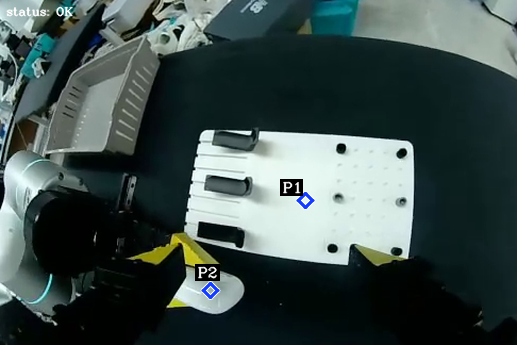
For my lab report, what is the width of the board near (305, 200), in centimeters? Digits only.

16.1

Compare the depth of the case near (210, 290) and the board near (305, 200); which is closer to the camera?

case

